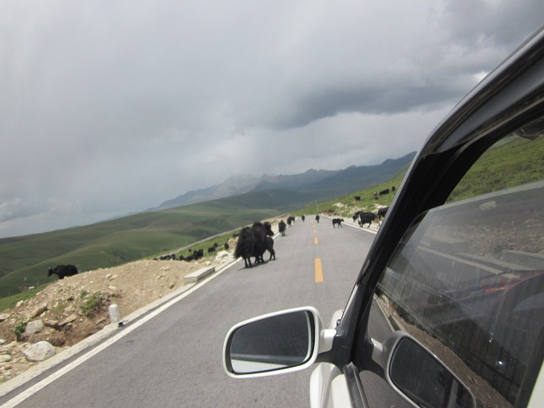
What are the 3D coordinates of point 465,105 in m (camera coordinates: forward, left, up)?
(0.89, -0.50, 0.25)

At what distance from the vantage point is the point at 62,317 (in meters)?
8.94

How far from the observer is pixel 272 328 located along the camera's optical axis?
71.5 inches

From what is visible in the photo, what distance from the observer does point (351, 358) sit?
1.76 meters

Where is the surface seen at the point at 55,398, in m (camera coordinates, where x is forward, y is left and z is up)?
(3.89, 2.45, -2.19)

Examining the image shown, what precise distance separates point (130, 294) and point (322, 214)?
2219 inches

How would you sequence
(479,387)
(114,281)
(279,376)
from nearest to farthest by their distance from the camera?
(479,387) < (279,376) < (114,281)

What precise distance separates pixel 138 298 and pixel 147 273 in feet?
5.52

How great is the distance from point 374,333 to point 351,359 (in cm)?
26

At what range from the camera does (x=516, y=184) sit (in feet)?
3.14

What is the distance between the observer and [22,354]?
632cm

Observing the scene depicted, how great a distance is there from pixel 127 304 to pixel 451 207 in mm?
11289

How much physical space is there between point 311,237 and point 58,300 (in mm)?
13840

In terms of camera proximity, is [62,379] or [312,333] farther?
[62,379]

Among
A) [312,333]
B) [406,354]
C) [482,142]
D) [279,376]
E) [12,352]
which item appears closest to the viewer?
[482,142]

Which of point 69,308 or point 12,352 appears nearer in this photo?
point 12,352

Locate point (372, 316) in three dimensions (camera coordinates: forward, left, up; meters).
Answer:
(1.68, -0.49, -0.55)

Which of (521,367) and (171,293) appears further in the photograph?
(171,293)

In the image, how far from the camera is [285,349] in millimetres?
1759

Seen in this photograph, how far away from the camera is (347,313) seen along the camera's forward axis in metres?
1.87

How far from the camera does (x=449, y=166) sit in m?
1.22

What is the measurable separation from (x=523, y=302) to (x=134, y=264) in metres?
14.1

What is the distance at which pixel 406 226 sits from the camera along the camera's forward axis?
1.45m
